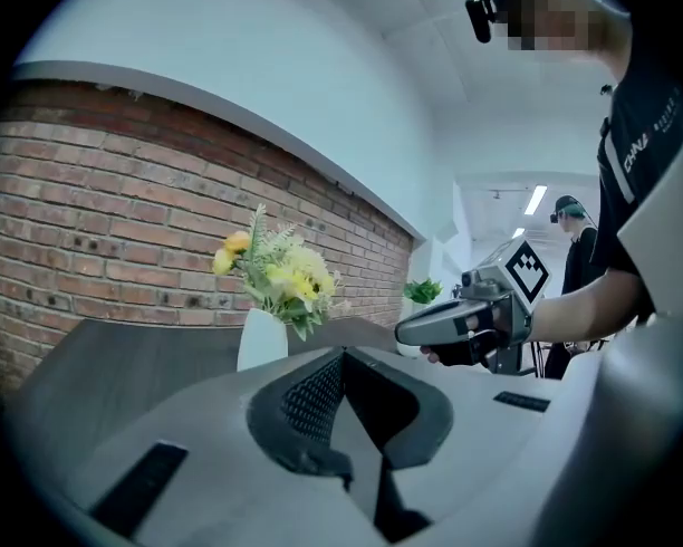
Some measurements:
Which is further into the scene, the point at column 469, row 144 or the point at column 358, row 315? The point at column 469, row 144.
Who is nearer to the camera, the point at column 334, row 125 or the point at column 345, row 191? The point at column 334, row 125.
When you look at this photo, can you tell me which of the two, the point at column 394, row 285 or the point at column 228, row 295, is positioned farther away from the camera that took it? The point at column 394, row 285.
